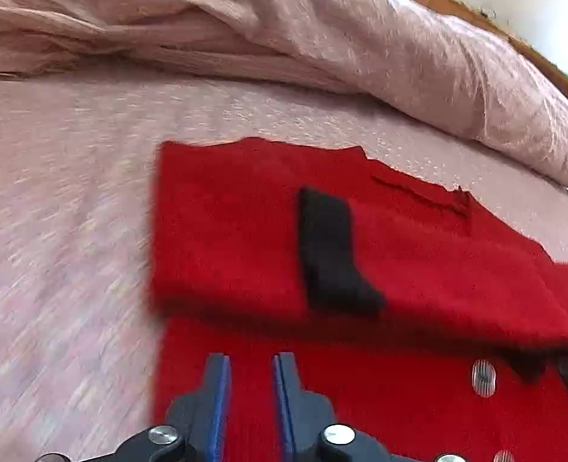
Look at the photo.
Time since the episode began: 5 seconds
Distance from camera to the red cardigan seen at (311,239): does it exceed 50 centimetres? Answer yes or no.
No
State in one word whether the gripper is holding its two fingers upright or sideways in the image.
Upright
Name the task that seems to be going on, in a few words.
Folding a garment
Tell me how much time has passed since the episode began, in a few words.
5 seconds
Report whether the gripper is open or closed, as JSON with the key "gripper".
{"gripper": "open"}
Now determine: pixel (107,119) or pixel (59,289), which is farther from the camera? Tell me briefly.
Pixel (107,119) is deeper.
